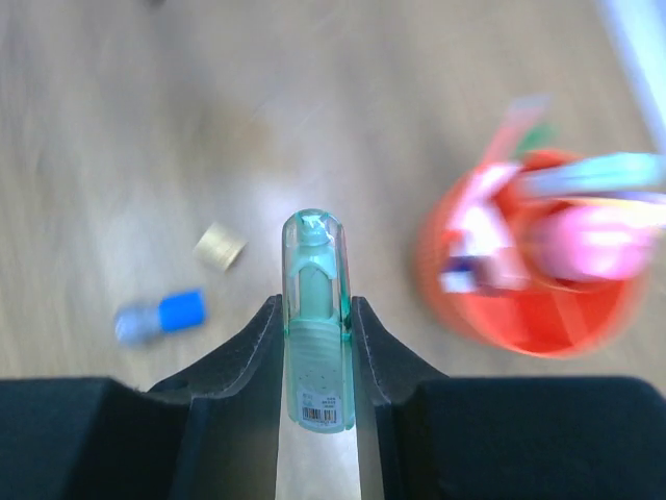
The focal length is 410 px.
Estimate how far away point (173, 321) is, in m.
0.319
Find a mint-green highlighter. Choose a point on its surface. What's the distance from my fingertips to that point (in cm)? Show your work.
Where the fingertips would meet: pixel (319, 306), depth ≈ 14.9 cm
Mint-green highlighter: pixel (315, 278), depth ≈ 14.6 cm
Forward = object depth - fingertip depth = 14.6 - 14.9 = -0.3 cm
Right of the fingertips ≈ -0.1 cm
Down from the fingertips ≈ -1.0 cm
Distance = sqrt(forward^2 + right^2 + down^2) = sqrt((-0.3)^2 + (-0.1)^2 + (-1.0)^2) = 1.0 cm
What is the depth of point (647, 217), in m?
0.262
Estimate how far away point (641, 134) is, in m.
0.426
